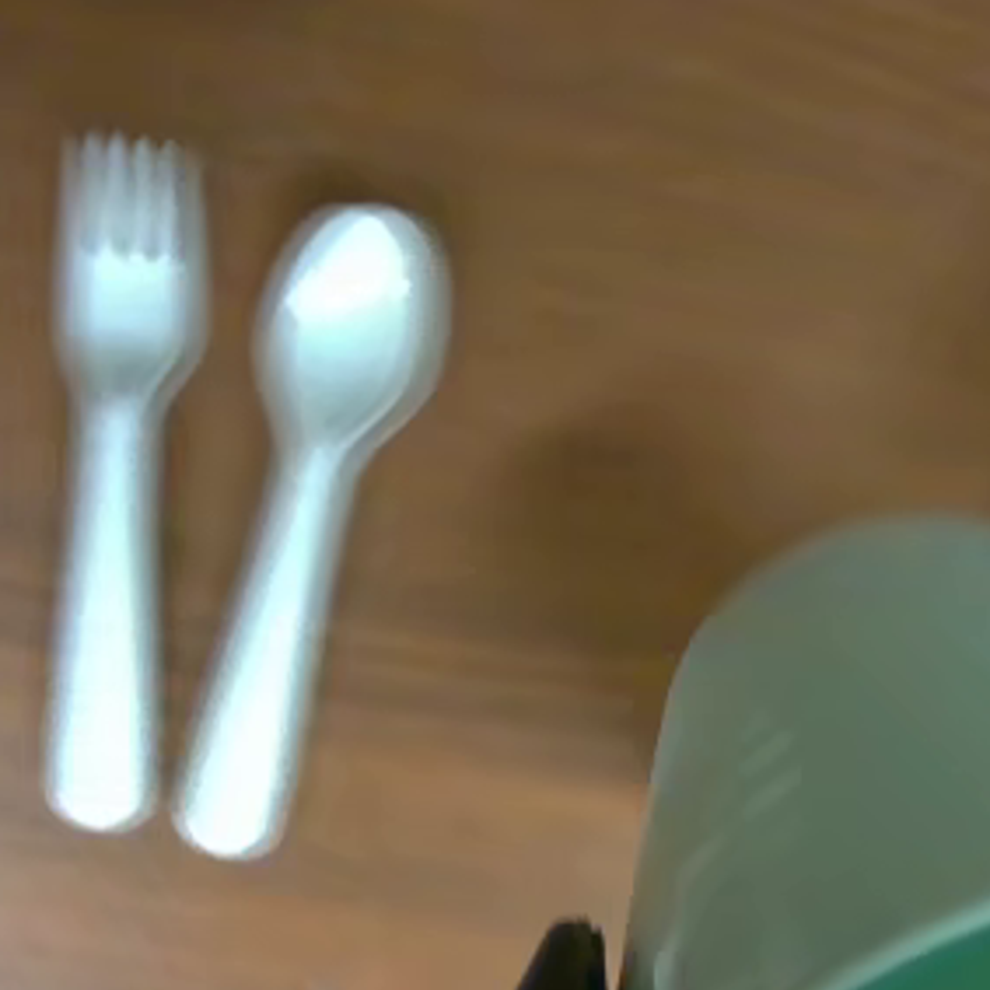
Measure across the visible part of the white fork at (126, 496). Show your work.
True span ~ 16.4 cm
Edges: (118, 831), (135, 145)
Span in pixels = sqrt((135 - 118)**2 + (831 - 145)**2) = 686 px
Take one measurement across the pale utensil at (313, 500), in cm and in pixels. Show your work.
True span ~ 16.4 cm
Edges: (235, 856), (379, 207)
Span in pixels = sqrt((379 - 235)**2 + (856 - 207)**2) = 665 px
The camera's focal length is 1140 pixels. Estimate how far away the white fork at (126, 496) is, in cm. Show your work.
Distance = focal length * true span / span in pixels = 1140 * 16.4 / 686 = 27.3 cm
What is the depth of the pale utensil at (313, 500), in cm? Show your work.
Distance = focal length * true span / span in pixels = 1140 * 16.4 / 665 = 28.1 cm
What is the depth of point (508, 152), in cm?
26.8
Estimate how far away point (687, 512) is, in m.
0.291
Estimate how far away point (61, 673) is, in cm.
27.5
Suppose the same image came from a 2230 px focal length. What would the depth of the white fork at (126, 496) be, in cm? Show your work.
Distance = focal length * true span / span in pixels = 2230 * 16.4 / 686 = 53.3 cm
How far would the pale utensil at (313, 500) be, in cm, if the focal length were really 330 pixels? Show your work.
Distance = focal length * true span / span in pixels = 330 * 16.4 / 665 = 8.1 cm
